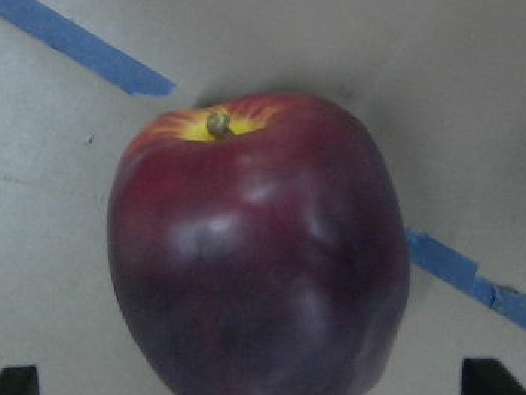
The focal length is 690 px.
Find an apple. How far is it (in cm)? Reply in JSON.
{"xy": [259, 254], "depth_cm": 15.3}
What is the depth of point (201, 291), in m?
0.16
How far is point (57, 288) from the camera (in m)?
0.22
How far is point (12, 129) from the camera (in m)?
0.21
